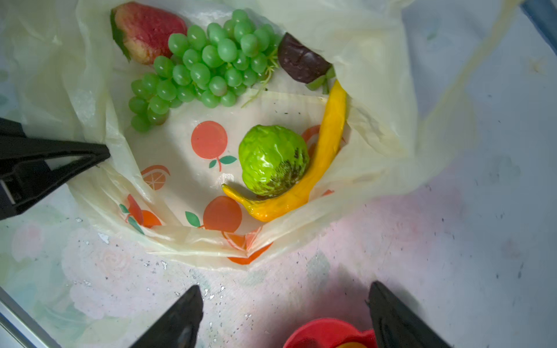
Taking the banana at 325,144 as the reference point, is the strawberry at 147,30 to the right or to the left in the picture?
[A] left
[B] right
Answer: [A] left
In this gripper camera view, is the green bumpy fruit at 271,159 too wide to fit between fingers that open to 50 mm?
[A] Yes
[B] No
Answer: [A] Yes
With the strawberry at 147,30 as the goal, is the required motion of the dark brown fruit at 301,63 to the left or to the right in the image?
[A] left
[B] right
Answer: [A] left
